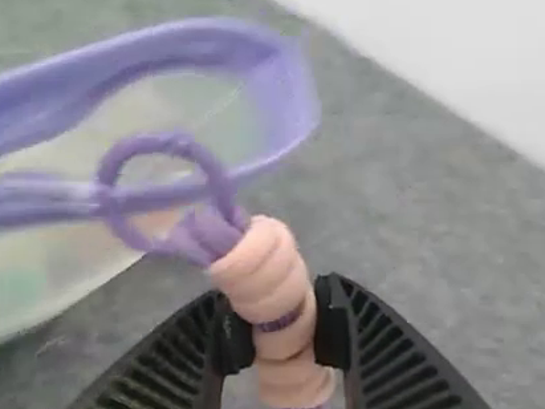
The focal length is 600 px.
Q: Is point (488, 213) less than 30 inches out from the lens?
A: Yes.
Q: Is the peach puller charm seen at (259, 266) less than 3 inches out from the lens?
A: No.
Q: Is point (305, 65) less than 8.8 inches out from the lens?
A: No.
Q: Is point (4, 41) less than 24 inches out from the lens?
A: Yes.
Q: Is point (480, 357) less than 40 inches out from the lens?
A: Yes.
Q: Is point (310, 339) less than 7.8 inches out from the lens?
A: Yes.
